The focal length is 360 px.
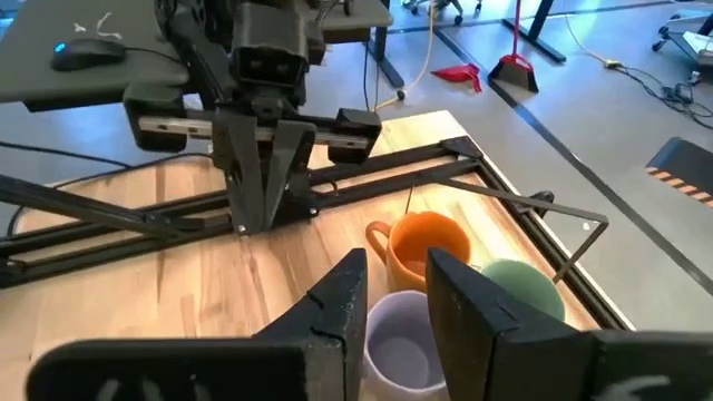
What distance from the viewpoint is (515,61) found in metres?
2.424

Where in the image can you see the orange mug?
[433, 241]

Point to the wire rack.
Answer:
(535, 201)

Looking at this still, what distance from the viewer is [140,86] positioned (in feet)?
0.795

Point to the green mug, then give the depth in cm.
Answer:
(518, 283), 36.8 cm

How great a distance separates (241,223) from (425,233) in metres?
0.269

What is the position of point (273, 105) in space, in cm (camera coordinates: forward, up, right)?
(26.5, 7.0, -6.6)

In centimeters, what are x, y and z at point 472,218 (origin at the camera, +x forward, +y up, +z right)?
(58.4, -3.0, 17.7)

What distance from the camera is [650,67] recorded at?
2739mm

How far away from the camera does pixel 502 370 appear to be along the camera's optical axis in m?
0.058

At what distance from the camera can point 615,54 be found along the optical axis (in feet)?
9.380

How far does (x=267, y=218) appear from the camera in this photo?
24.6 cm

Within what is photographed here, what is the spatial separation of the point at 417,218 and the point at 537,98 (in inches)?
94.56

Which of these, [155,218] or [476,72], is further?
[476,72]

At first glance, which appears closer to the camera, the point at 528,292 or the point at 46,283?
the point at 528,292

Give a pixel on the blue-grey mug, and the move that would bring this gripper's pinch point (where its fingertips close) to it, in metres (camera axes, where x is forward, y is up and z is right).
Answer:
(397, 345), offset (0.284, -0.141, 0.027)

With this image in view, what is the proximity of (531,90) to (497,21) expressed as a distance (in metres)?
1.085

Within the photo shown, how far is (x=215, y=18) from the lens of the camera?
0.330 m

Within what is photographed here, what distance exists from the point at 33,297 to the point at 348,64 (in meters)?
2.388

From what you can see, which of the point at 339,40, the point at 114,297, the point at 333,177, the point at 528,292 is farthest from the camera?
the point at 339,40

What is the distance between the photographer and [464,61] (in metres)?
2.678
